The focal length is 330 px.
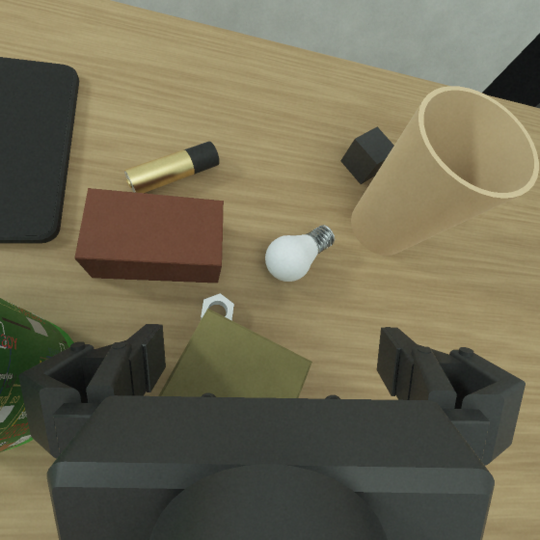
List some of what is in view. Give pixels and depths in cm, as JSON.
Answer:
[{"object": "phone", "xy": [35, 147], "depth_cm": 21.9}, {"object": "battery", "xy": [172, 168], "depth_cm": 22.7}, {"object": "block", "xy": [235, 364], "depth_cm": 15.2}, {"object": "bulb", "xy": [297, 253], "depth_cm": 20.9}, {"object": "nut", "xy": [220, 302], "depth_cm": 21.2}, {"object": "cup", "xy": [429, 187], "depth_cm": 17.5}]

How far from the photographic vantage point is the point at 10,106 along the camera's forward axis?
8.87 inches

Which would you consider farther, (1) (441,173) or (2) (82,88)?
(2) (82,88)

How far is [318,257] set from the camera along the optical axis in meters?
0.247

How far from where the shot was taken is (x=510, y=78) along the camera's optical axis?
4.338 ft

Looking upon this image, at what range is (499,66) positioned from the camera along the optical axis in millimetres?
576

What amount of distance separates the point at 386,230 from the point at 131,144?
19.7cm

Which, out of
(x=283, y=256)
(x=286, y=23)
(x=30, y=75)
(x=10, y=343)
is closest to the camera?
(x=10, y=343)

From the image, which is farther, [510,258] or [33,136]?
[510,258]

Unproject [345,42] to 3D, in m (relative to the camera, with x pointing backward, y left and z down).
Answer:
(-0.550, -0.128, -0.383)

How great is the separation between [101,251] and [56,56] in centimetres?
19.2

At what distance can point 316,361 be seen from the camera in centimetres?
21.9

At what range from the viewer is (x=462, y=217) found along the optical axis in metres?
0.187

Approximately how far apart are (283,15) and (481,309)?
1.714 feet

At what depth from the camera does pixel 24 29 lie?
0.852ft

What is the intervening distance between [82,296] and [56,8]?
255mm

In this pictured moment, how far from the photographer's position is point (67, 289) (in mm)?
201

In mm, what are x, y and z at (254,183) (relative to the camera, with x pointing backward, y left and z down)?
(-257, 13, -68)
